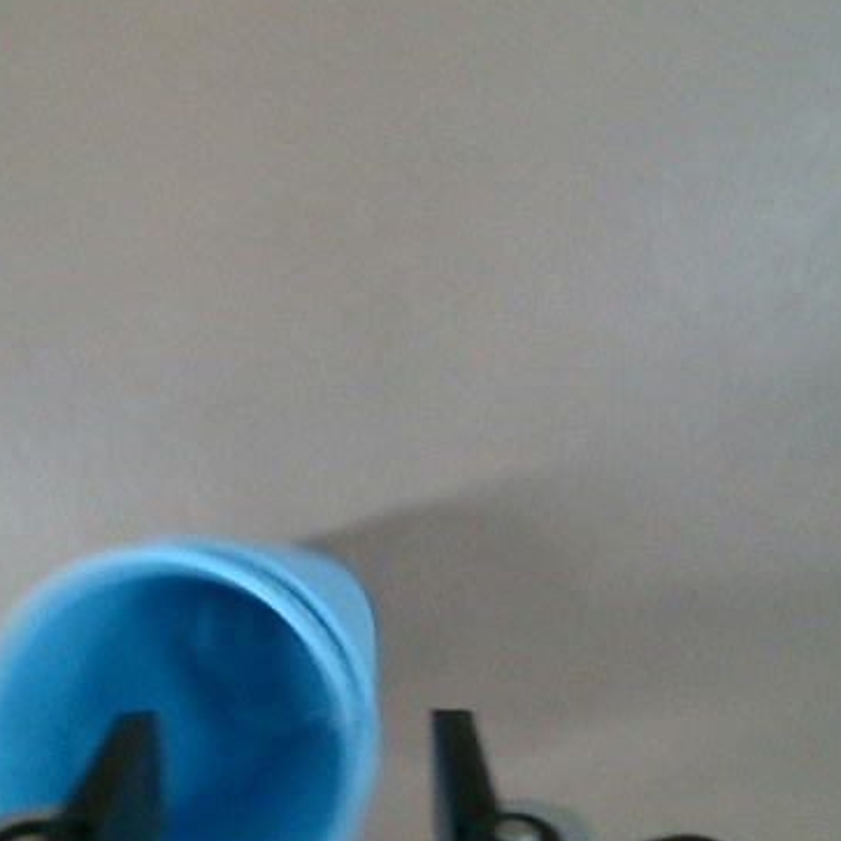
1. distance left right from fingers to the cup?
Measured left/right from the fingertips, the cup sits 1.0 inches to the left.
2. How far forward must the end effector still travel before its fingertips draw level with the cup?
Along the tool axis, the cup sits beyond the tool tip by 4.6 inches.
